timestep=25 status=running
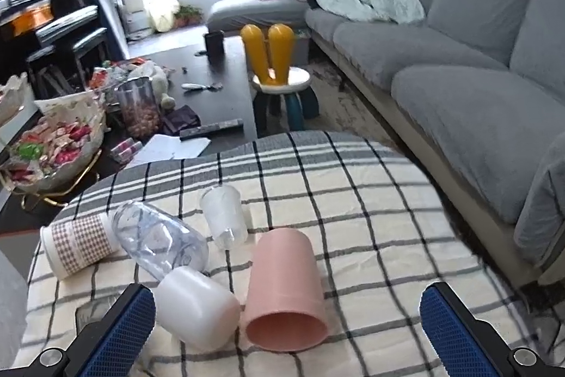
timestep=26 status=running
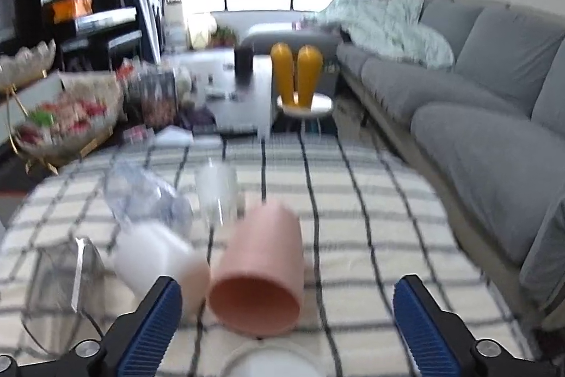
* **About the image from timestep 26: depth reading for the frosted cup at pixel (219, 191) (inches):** 14.3
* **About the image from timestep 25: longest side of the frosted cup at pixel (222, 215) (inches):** 3.0
